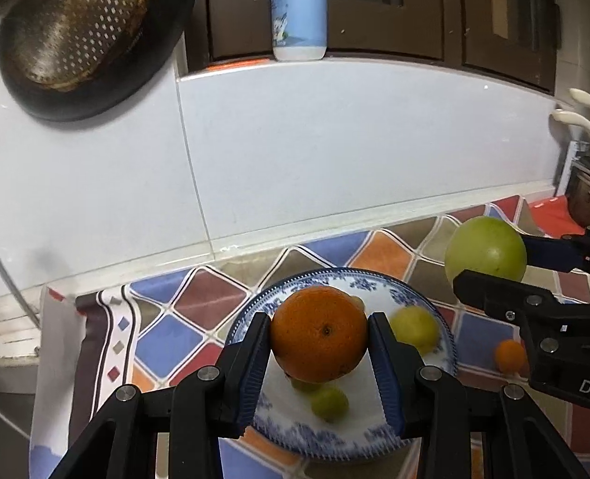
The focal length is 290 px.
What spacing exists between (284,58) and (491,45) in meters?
0.388

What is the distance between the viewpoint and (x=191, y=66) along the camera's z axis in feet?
0.906

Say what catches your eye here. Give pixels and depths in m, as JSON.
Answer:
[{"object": "green apple", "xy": [486, 252], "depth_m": 0.119}, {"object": "checkered cloth", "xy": [182, 336], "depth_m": 0.288}, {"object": "blue-and-white plate", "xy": [373, 426], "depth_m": 0.184}, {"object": "tiled wall", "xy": [322, 153], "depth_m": 0.311}, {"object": "yellow fruit", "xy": [416, 329], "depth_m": 0.219}, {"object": "small orange", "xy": [510, 354], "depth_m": 0.194}]

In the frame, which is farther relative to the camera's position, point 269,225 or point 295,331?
point 269,225

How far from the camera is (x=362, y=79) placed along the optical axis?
0.273 metres

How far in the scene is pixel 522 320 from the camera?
8.3 centimetres

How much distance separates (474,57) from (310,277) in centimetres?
44.9

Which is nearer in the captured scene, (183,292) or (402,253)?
(183,292)

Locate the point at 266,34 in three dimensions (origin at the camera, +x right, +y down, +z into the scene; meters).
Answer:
(-0.039, -0.242, 0.277)

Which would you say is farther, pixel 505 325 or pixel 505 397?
pixel 505 325

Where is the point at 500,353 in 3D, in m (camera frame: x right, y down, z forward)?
(0.190, 0.107, 0.202)

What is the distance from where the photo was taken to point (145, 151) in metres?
0.256

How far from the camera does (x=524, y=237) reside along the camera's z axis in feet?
0.414

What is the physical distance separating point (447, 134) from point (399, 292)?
22.6cm

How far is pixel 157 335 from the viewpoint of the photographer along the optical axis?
28.9 cm

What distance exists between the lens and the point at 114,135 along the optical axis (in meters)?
0.236

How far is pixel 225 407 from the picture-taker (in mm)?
69

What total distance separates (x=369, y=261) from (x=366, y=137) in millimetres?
153
